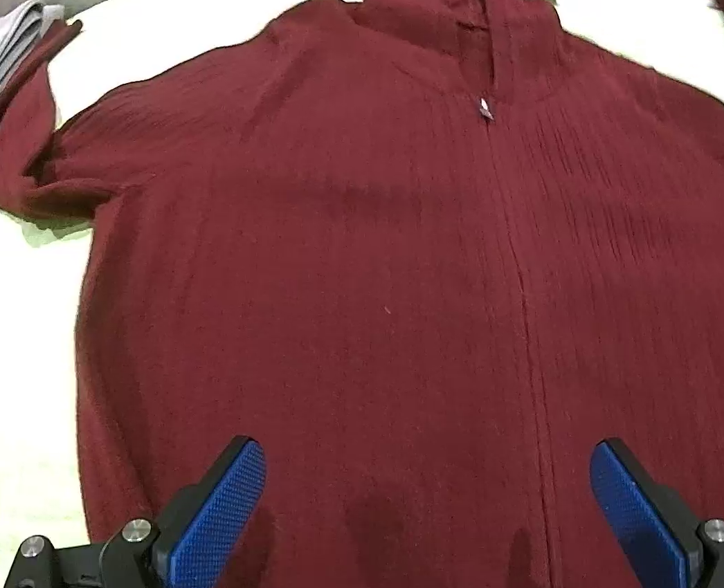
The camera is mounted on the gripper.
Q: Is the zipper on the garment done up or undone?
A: The zipper is done up most of the way, with its pull near the collar.
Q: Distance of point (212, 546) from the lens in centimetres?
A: 7.7 cm.
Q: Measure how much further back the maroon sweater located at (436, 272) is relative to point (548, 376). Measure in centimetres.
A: 2.8 cm.
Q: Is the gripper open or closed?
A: It is open.
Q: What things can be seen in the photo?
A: A dark red zip-up top on a pale surface, some grey fabric at the top left corner, and two gripper fingers with blue pads.
